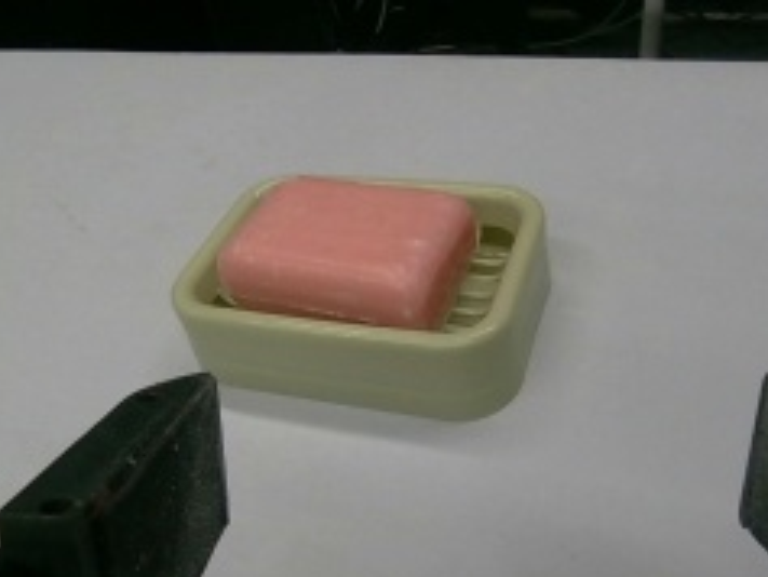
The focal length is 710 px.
Question: how long is the pink soap bar
(Unit: mm)
Answer: 79

Question: How far is the pink soap bar from where the picture was taken, in mm?
Answer: 224

Question: What's the spatial distance between the soap dish near <445, 374> and the pink soap bar near <348, 251>, in mm?
Answer: 50

